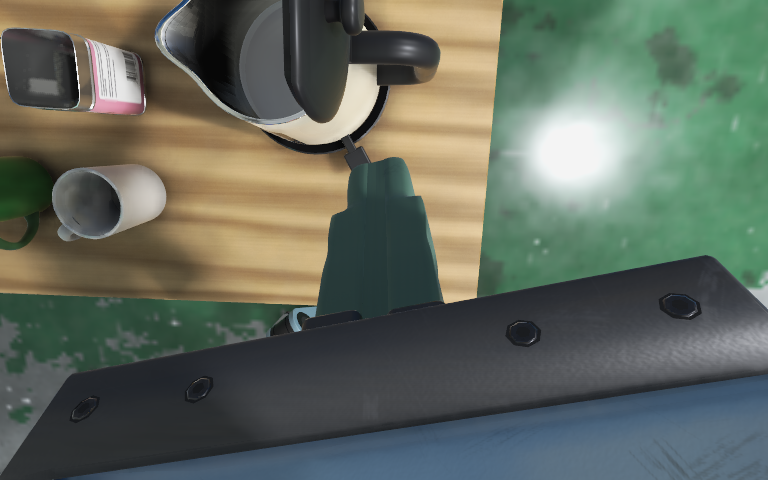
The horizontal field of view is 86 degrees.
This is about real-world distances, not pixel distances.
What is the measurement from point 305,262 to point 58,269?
349 mm

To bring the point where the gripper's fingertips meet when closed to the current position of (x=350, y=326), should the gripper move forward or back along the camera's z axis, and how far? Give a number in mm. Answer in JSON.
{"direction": "back", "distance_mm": 83}

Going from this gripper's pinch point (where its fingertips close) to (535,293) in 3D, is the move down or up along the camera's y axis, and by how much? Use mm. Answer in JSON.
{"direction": "down", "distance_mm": 28}

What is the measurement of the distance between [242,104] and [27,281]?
1.454ft

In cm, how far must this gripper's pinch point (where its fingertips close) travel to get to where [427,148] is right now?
39.0

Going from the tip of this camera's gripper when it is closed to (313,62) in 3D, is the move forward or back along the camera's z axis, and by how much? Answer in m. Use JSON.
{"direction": "forward", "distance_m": 0.066}

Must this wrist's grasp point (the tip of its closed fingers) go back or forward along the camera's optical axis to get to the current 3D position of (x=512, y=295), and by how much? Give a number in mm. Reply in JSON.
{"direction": "back", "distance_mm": 87}

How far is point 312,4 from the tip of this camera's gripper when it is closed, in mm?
121

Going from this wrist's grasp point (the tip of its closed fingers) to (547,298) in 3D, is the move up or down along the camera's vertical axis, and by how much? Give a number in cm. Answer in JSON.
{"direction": "down", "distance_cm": 2.9}

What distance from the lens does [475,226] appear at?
548 mm

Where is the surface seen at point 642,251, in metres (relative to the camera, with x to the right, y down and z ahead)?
(0.837, 0.037, 1.344)

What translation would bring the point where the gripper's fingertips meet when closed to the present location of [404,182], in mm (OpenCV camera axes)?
(7, 2, -22)

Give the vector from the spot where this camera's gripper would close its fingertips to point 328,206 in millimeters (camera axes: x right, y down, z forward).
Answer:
(-73, -24, 396)

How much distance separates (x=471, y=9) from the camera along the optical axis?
0.485 metres

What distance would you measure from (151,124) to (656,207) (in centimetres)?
139.4

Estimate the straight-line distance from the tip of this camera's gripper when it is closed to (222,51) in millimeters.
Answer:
329

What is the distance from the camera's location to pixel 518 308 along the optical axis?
6.2 centimetres

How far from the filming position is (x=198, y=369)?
0.069 metres

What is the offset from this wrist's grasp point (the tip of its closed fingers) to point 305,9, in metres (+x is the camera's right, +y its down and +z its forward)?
(-0.039, -0.094, 0.054)

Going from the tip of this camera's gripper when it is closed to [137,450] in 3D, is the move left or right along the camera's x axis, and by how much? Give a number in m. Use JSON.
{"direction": "left", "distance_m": 0.035}
